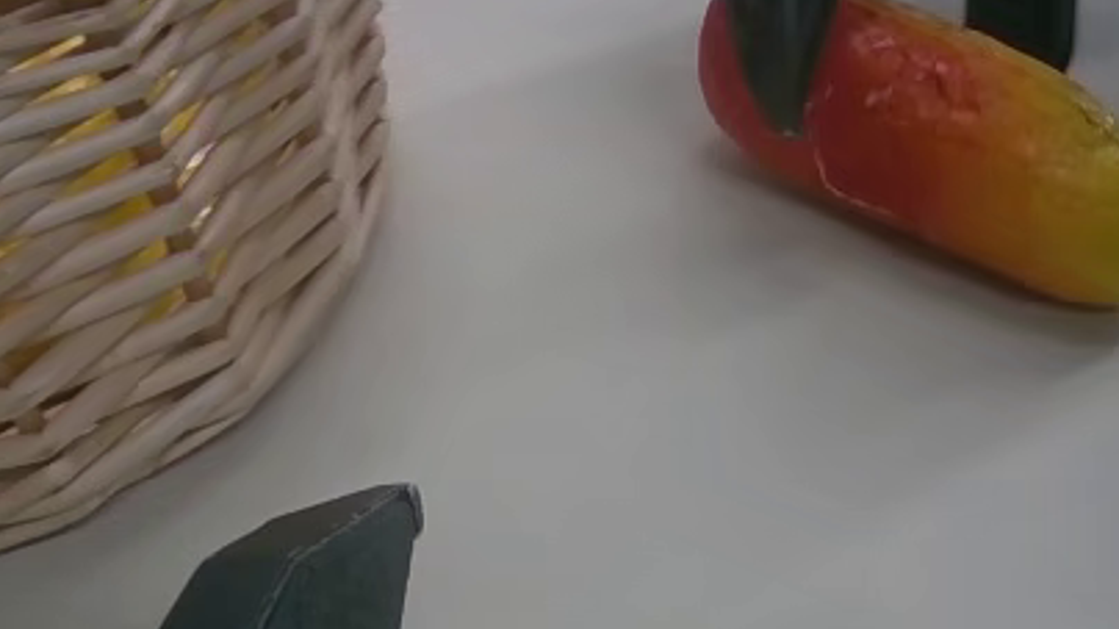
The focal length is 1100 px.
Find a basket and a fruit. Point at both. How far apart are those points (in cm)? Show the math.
Basket: at (90, 131), depth ≈ 15.1 cm
Fruit: at (943, 131), depth ≈ 23.0 cm
Offset across the image ≈ 14.0 cm
Depth offset = 23.0 - 15.1 = 7.9 cm
Distance = sqrt(offset across the image^2 + depth offset^2) = sqrt(14.0^2 + 7.9^2) = 16.1 cm
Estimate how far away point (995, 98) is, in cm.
22.7
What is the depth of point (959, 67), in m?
0.230
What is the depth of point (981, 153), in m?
0.227
